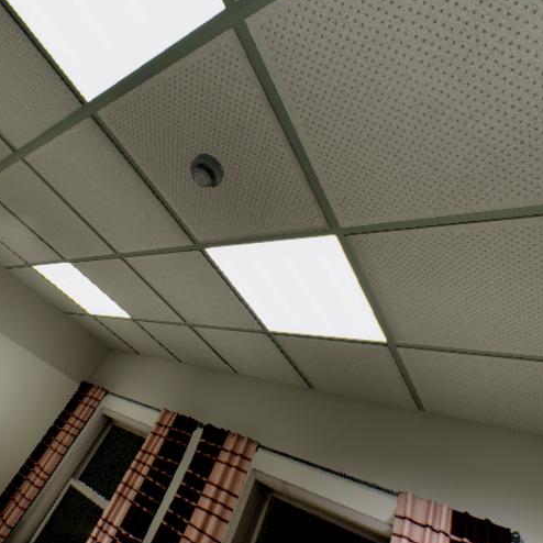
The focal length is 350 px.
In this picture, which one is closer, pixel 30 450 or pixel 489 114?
pixel 489 114

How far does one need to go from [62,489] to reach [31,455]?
0.71m

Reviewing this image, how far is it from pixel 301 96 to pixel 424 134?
0.46m

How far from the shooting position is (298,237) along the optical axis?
1.93 meters

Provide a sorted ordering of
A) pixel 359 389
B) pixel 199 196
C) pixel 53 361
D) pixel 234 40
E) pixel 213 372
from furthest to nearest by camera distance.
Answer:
pixel 53 361 > pixel 213 372 > pixel 359 389 > pixel 199 196 > pixel 234 40

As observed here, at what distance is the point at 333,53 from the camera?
1.16 m

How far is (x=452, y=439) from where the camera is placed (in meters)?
2.72

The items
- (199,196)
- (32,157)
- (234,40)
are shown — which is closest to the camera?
(234,40)

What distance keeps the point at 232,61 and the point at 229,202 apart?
2.41 feet

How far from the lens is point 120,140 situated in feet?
6.08

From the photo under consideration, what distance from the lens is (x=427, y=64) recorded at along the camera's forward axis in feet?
3.57

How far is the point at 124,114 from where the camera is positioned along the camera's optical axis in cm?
170

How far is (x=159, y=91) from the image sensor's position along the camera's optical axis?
152 centimetres

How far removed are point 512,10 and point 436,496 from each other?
9.19 ft

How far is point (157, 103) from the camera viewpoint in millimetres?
1577

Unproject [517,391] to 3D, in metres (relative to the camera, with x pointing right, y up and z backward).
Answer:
(1.48, -0.73, -2.21)

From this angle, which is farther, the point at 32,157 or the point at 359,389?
the point at 359,389

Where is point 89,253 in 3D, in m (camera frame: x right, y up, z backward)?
(-1.67, 0.17, -3.15)

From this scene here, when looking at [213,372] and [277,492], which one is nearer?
[277,492]

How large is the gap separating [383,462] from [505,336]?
153cm

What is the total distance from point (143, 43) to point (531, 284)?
190 centimetres

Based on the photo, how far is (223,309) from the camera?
9.64 ft

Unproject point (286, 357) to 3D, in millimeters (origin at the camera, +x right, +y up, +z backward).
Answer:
(127, -780, -3198)
